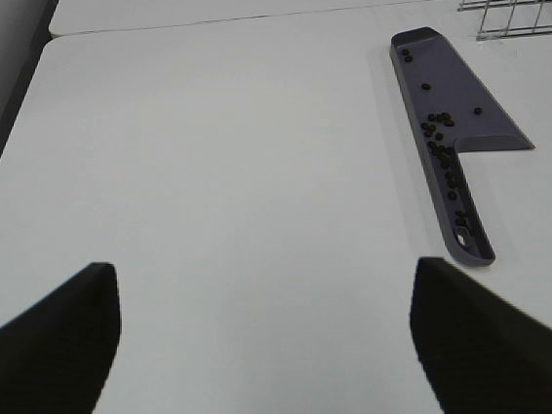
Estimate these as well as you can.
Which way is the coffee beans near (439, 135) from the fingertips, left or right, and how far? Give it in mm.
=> The side offset from the fingertips to the coffee beans near (439, 135) works out to 180 mm right.
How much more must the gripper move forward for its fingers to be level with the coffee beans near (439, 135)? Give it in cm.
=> The approach-axis offset between the TCP and the coffee beans near (439, 135) is 35.6 cm.
